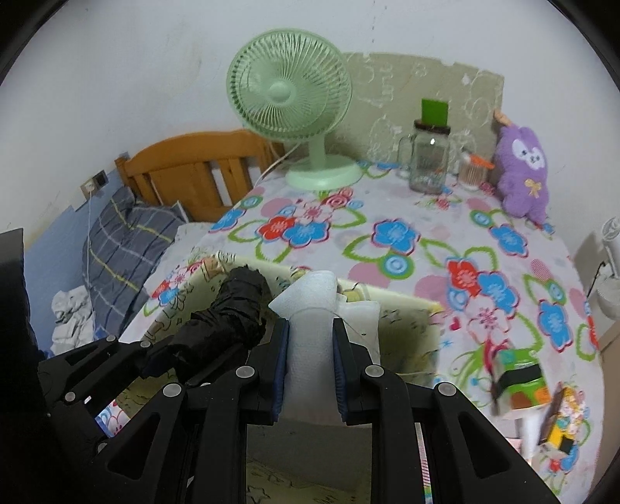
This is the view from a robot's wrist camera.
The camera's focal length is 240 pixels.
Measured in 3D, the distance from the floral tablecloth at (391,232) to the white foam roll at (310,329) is 28 centimetres.
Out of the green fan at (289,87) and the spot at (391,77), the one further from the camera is the spot at (391,77).
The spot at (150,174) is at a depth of 84 centimetres.
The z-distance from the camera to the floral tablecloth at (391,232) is 34 centimetres.
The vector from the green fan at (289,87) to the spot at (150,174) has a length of 88 centimetres.
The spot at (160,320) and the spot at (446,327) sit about 28 centimetres from each other.
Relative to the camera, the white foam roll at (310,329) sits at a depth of 11 centimetres.
